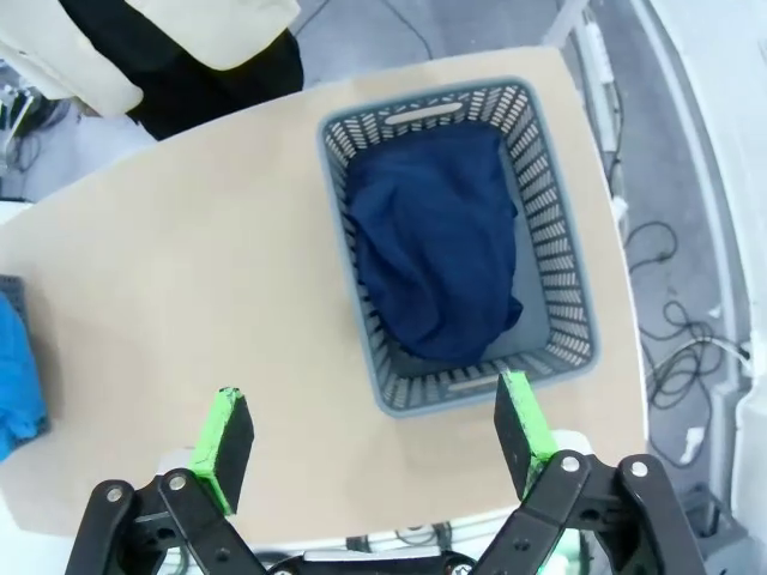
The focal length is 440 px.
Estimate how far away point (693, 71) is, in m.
1.227
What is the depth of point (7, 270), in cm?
56.8
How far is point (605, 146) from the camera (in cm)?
135.2
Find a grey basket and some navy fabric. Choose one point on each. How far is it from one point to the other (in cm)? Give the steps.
Grey basket: pixel (553, 342), depth ≈ 49.8 cm
Navy fabric: pixel (433, 212), depth ≈ 45.5 cm
Gap across the image ≈ 20.8 cm
Depth gap = 49.8 - 45.5 = 4.3 cm
Total distance = √(gap across the image² + depth gap²) = √(20.8² + 4.3²) = 21.2 cm
